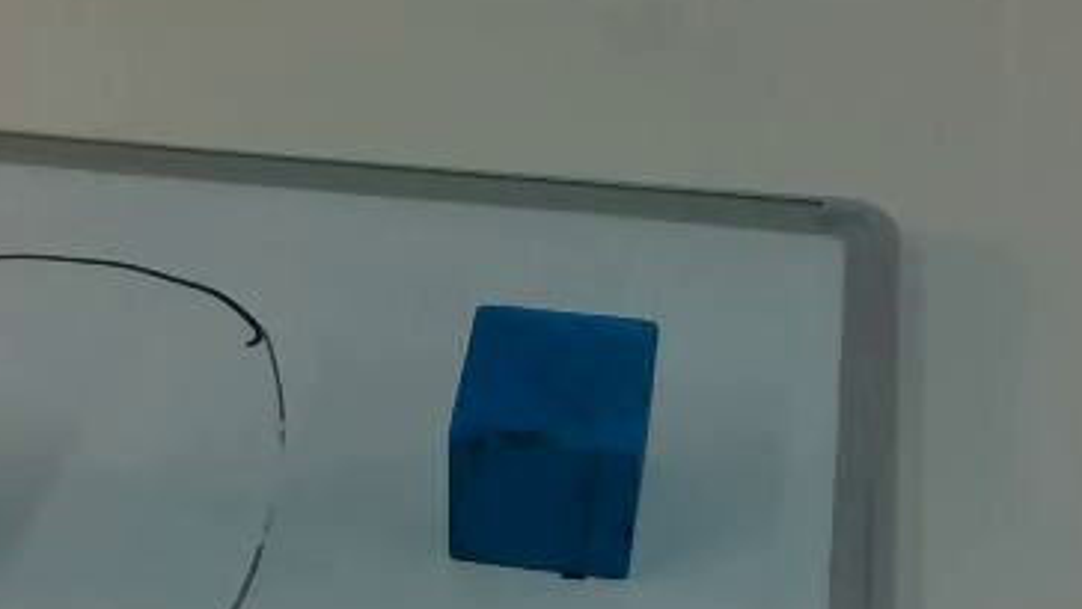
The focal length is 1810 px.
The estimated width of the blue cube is 49 millimetres.
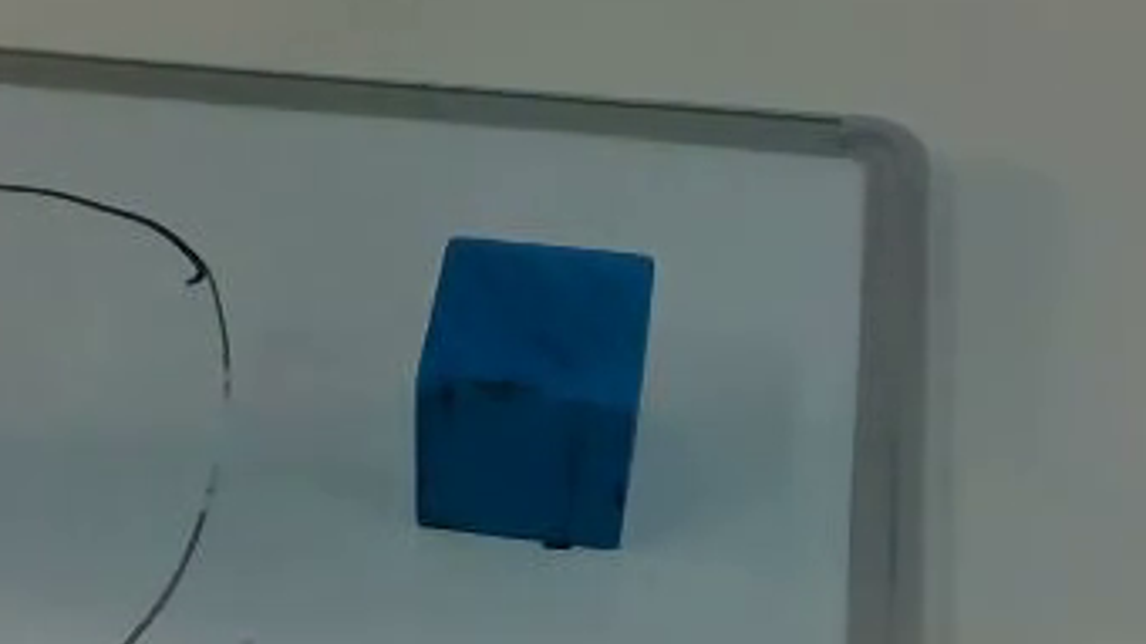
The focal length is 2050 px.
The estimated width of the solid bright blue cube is 49 millimetres.
